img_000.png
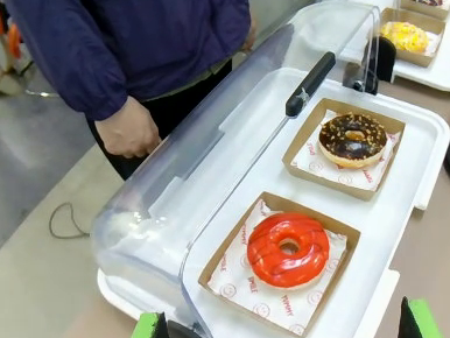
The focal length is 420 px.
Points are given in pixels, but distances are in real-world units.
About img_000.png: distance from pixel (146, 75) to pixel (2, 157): 175 centimeters
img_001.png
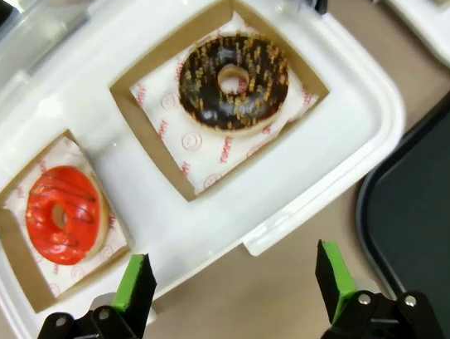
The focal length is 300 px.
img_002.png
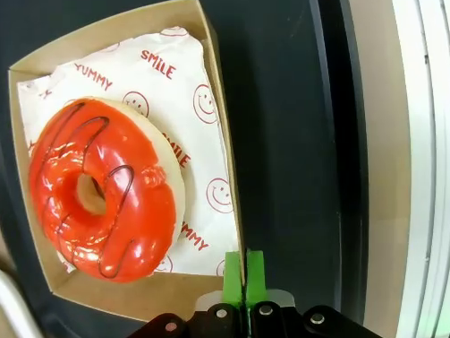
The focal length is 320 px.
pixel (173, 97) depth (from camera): 14 centimeters
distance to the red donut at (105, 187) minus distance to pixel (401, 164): -3 centimeters
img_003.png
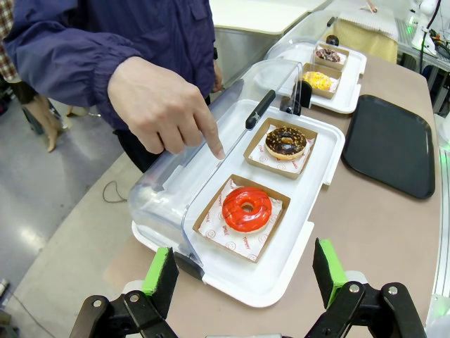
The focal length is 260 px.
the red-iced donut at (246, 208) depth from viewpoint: 48 centimeters
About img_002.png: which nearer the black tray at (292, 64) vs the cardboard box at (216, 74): The cardboard box
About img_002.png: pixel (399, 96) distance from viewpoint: 16 centimeters
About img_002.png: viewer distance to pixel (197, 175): 15 centimeters
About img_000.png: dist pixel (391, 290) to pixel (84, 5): 58 centimeters
